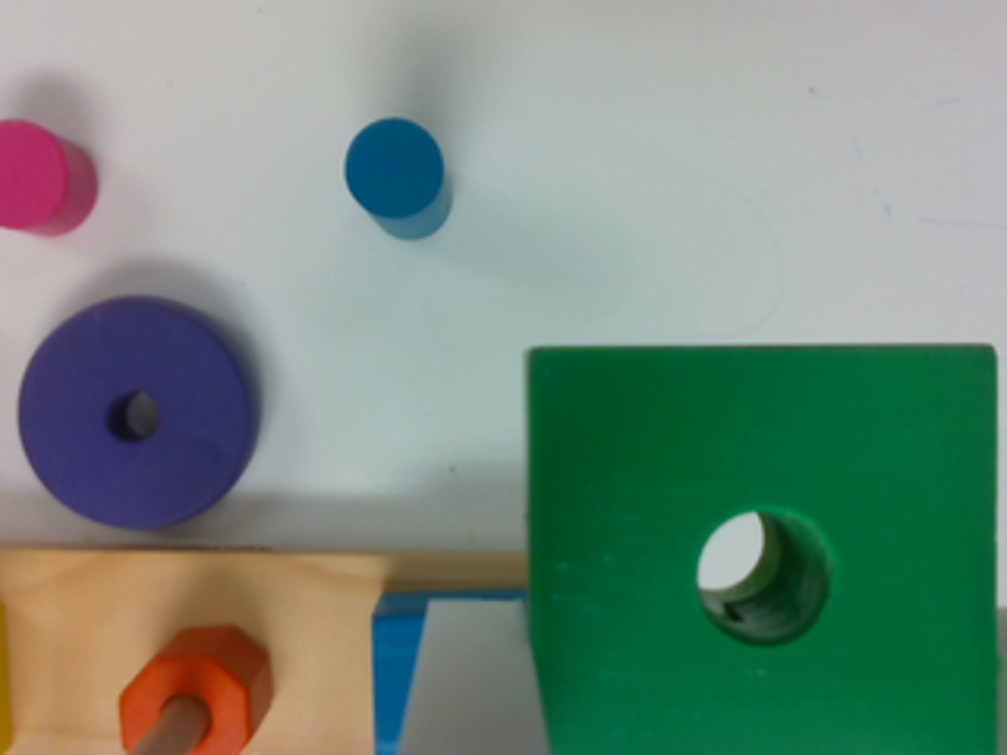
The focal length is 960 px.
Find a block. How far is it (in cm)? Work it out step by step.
Pixel: (136, 413)
Edge pixels: (20, 412), (256, 412)
Size in pixels = 256 - 20 = 236 px
Physical size ≈ 7.6 cm
Depth = focal length · physical size / size in pixels = 960 · 7.6 / 236 = 30.9 cm
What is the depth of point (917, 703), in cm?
10.6
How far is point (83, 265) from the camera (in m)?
0.338
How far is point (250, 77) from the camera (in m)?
0.336
